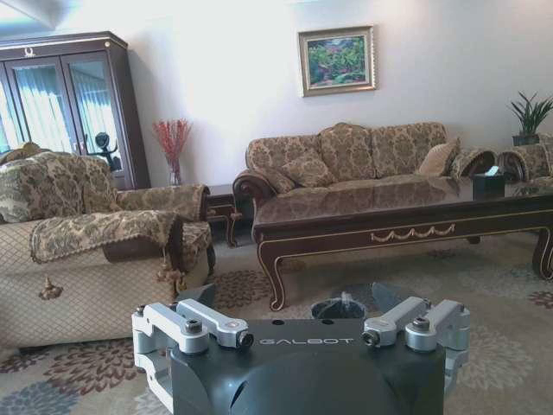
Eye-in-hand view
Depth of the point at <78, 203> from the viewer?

Approx. 1.90 meters.

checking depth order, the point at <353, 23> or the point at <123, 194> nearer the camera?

The point at <123, 194>.

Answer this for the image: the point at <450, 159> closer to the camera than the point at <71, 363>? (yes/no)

No.

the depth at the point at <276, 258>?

Approx. 1.84 meters.

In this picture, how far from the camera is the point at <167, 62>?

Approx. 3.57 meters.

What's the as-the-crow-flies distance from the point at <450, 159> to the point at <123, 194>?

Approx. 2.74 meters.

